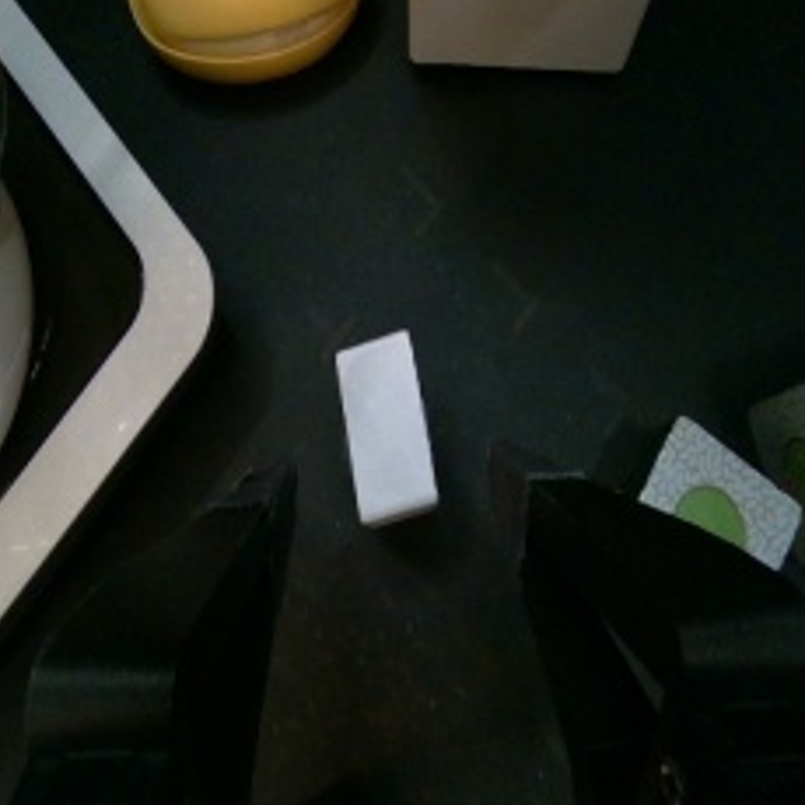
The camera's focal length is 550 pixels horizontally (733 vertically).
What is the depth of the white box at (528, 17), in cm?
17.9
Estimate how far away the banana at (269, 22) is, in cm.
19.9
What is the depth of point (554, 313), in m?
0.187
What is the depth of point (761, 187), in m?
0.184
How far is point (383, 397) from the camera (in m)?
0.151
